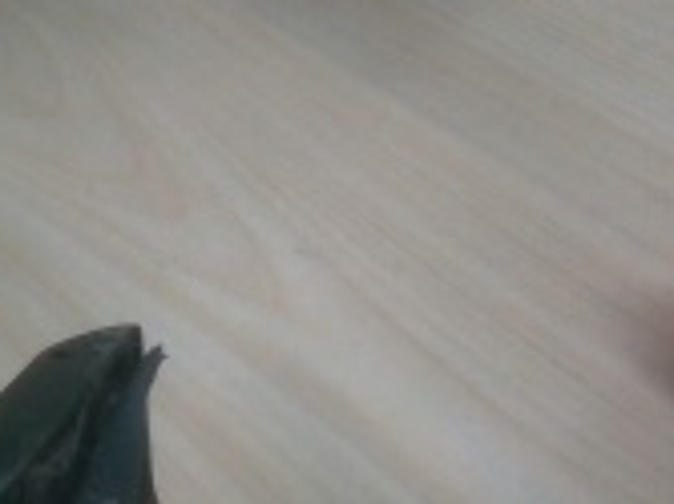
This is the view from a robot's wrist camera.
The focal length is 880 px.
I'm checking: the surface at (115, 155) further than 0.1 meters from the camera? yes
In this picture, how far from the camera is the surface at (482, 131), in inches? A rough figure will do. ~7 inches
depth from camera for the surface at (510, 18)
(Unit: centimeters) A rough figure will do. ~20 centimeters
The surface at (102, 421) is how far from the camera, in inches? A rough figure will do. ~3 inches
